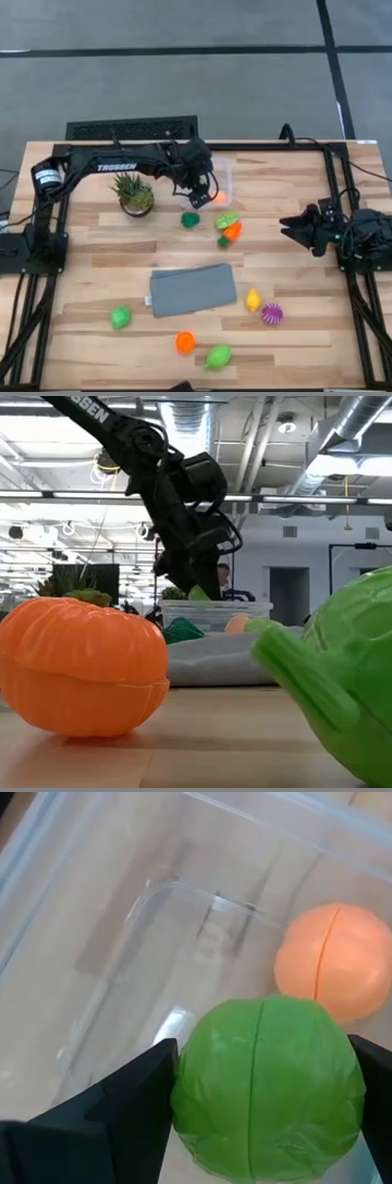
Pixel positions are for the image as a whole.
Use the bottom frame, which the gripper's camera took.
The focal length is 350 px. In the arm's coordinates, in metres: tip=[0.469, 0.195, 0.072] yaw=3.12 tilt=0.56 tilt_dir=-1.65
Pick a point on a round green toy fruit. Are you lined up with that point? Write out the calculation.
Round green toy fruit: at (267, 1086)
Where the gripper would land: (259, 1053)
Offset right in the picture ≈ -0.002 m
Offset up in the picture ≈ -0.009 m
Picture right, in the arm's axes = (cos(yaw), sin(yaw)) = (cos(3.12), sin(3.12)) = (-1.000, 0.022)
Picture up, in the arm's axes = (-sin(yaw), cos(yaw)) = (-0.022, -1.000)
Move = offset right · picture right + offset up · picture up = -0.002 · (-1.000, 0.022) + (-0.009) · (-0.022, -1.000) = (0.002, 0.009) m
Target = tip + move = (0.469, 0.195) + (0.002, 0.009) = (0.471, 0.204) m
Distance to move = √(0.002² + 0.009²) = 0.009 m
Lined up (within 0.02 m)? 0.009 < 0.02, so yes
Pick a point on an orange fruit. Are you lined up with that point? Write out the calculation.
Orange fruit: at (335, 961)
Where the gripper would land: (259, 1053)
Offset right in the picture ≈ 0.031 m
Offset up in the picture ≈ 0.035 m
Picture right, in the arm's axes = (cos(yaw), sin(yaw)) = (cos(3.12), sin(3.12)) = (-1.000, 0.022)
Picture up, in the arm's axes = (-sin(yaw), cos(yaw)) = (-0.022, -1.000)
Move = offset right · picture right + offset up · picture up = 0.031 · (-1.000, 0.022) + 0.035 · (-0.022, -1.000) = (-0.032, -0.034) m
Target = tip + move = (0.469, 0.195) + (-0.032, -0.034) = (0.437, 0.161) m
Distance to move = √((-0.032)² + (-0.034)²) = 0.047 m
Lined up (within 0.02 m)? 0.047 ≥ 0.02, so no
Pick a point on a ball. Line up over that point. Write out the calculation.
Ball: at (201, 1086)
Where the gripper would land: (259, 1053)
Offset right in the picture ≈ -0.017 m
Offset up in the picture ≈ -0.008 m
Picture right, in the arm's axes = (cos(yaw), sin(yaw)) = (cos(3.12), sin(3.12)) = (-1.000, 0.022)
Picture up, in the arm's axes = (-sin(yaw), cos(yaw)) = (-0.022, -1.000)
Move = offset right · picture right + offset up · picture up = -0.017 · (-1.000, 0.022) + (-0.008) · (-0.022, -1.000) = (0.017, 0.008) m
Target = tip + move = (0.469, 0.195) + (0.017, 0.008) = (0.486, 0.203) m
Distance to move = √(0.017² + 0.008²) = 0.019 m
Already lined up (within 0.02 m)? 0.019 < 0.02, so yes
